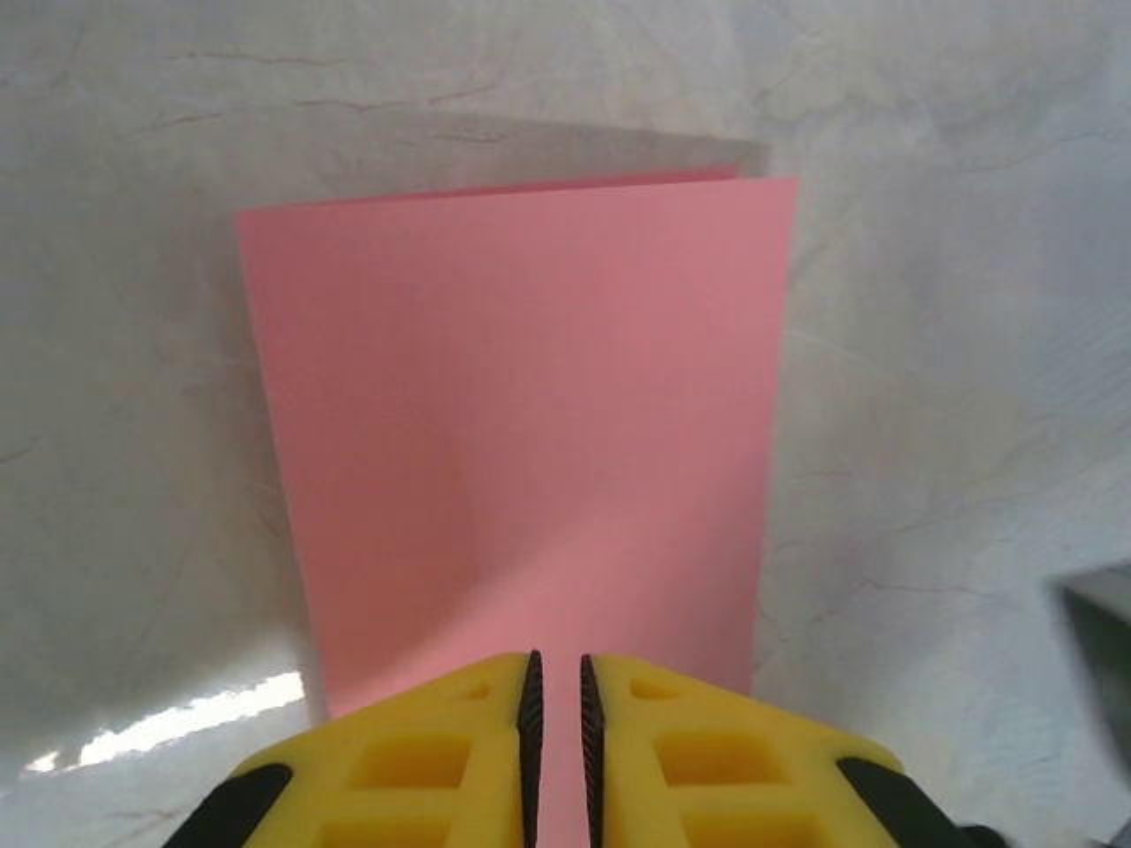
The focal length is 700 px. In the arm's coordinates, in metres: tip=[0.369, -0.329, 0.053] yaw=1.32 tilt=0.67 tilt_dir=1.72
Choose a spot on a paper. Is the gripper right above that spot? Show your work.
Paper: pixel (531, 442)
Where the gripper would land: (458, 609)
Error right in the image ≈ 0.014 m
Error up in the image ≈ 0.027 m
Image right, in the arm's axes = (cos(yaw), sin(yaw)) = (cos(1.32), sin(1.32)) = (0.248, 0.969)
Image up, in the arm's axes = (-sin(yaw), cos(yaw)) = (-0.969, 0.248)
Move = error right * image right + error up * image up = 0.014 * (0.248, 0.969) + 0.027 * (-0.969, 0.248) = (-0.023, 0.020) m
New position = tip + move = (0.369, -0.329) + (-0.023, 0.020) = (0.346, -0.309) m
Length of the move = sqrt((-0.023)^2 + 0.020^2) = 0.030 m
Lined up (within 0.02 m)? 0.030 >= 0.02, so no
